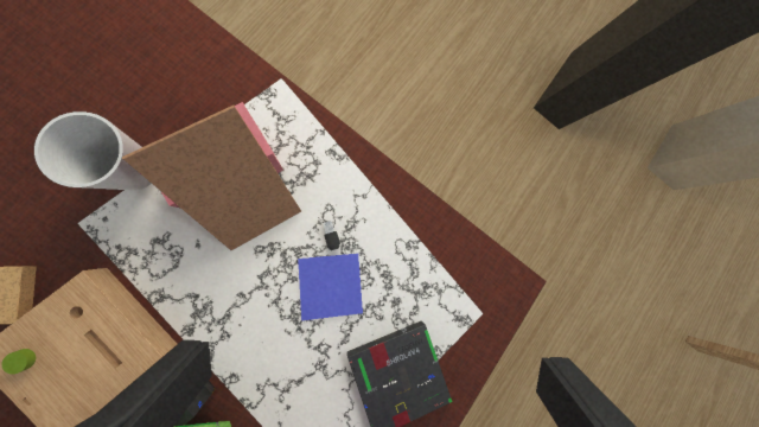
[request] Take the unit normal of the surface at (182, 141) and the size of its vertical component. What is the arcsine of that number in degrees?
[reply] 35
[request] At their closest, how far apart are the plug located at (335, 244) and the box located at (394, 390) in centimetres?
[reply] 13
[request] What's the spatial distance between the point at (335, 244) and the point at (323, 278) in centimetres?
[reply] 5
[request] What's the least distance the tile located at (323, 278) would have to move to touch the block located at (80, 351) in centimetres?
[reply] 15
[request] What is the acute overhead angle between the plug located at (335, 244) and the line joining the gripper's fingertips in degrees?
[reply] 71
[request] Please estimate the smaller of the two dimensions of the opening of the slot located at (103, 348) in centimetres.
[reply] 1
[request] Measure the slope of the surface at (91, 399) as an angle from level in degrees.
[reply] 0
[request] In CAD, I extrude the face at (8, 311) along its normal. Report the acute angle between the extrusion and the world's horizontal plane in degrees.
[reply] 90
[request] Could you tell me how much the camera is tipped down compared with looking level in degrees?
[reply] 80
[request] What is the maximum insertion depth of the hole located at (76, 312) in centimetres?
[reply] 1
